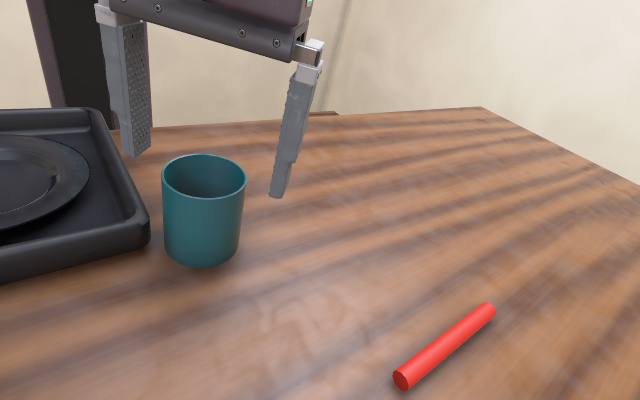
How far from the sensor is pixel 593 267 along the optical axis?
464 millimetres

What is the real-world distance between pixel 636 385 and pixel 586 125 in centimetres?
135.0

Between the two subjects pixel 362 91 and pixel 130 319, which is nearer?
pixel 130 319

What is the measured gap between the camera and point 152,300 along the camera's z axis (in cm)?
27.1

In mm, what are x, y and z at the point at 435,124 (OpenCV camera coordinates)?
(276, -181, 800)

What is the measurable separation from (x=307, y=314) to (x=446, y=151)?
509 mm

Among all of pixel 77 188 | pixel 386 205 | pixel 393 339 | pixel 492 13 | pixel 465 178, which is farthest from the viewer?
pixel 492 13

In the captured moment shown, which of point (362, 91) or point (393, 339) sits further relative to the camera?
point (362, 91)

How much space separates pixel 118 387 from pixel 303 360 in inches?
4.95

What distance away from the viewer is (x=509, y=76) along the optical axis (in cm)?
151.1

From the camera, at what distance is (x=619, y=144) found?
1.264 m

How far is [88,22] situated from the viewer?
760 millimetres

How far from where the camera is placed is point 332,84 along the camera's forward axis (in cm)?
242.9

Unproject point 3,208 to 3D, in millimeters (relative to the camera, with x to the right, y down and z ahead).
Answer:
(-277, 7, 293)

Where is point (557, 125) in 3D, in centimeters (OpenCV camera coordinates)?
(99.8, -31.3, 140.6)

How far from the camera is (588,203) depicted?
63.8 centimetres

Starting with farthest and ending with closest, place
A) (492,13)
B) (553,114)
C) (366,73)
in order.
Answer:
(366,73) → (492,13) → (553,114)

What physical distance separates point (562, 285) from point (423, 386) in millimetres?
267

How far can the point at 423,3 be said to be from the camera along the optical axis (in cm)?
176.2

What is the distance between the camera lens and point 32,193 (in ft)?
1.032

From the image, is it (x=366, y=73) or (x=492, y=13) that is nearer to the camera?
(x=492, y=13)

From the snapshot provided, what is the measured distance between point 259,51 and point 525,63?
1.639 m

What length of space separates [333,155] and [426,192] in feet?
0.521
